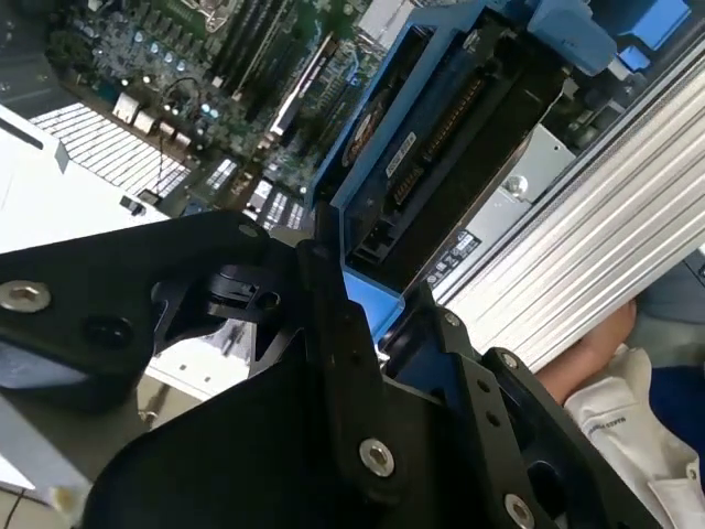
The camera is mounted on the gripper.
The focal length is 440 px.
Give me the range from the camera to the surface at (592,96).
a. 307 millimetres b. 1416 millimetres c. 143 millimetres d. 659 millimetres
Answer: a
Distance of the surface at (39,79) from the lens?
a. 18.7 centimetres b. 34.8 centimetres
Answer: b
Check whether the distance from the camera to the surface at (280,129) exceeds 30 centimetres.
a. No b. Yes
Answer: b
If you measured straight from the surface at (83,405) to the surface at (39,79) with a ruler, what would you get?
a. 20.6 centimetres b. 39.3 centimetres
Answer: b
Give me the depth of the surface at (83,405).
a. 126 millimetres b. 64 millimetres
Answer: b
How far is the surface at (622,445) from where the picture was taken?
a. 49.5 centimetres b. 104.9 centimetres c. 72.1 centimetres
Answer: c
